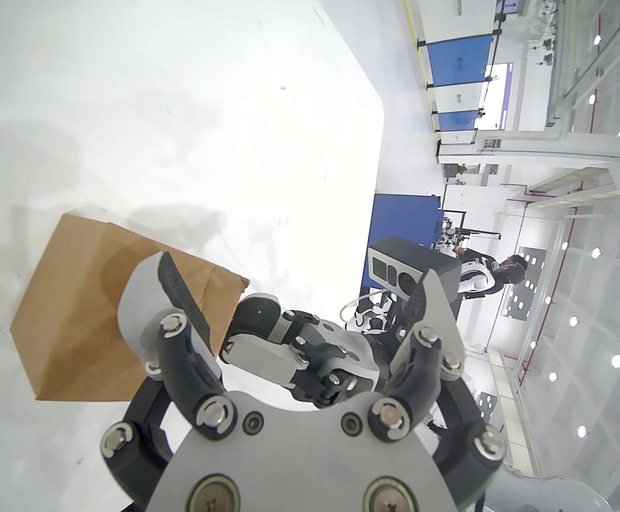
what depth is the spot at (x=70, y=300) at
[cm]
12.2 centimeters.

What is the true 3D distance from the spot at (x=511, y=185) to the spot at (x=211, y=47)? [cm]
846.3 centimeters.

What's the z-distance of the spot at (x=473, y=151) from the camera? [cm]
573.0 centimeters.

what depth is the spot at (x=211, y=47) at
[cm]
20.1 centimeters.

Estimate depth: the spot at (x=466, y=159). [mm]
5816 millimeters.

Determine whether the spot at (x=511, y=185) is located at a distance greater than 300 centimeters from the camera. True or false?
True.

